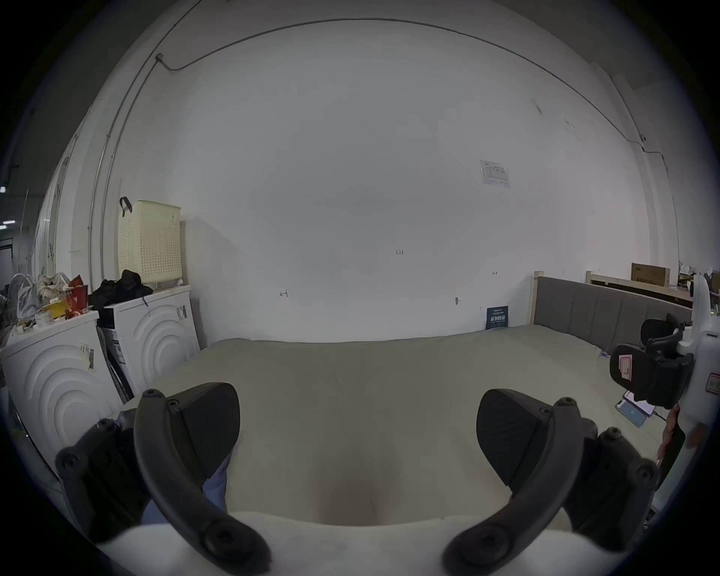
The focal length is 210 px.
At what distance from the camera does point (239, 152) appear? Tell me briefly.
About 98 cm.
At what distance from the camera does point (348, 307) appear? Tell me briefly.
About 113 cm.
At what distance from the camera does point (394, 273) appear? Tell me briefly.
About 111 cm.
At what distance from the camera does point (204, 275) appear? Tell me briefly.
About 110 cm.
At what distance from the camera does point (397, 299) appear? Tell me briefly.
About 113 cm.
At what distance from the camera does point (423, 459) appear? Tell me briefly.
About 36 cm.
Quick check: how far is point (204, 275) from point (239, 152)? Tell me briefly.
Just about 79 cm.
What's the range from the camera to point (289, 198)? Tell me briefly.
I'd say 105 cm.
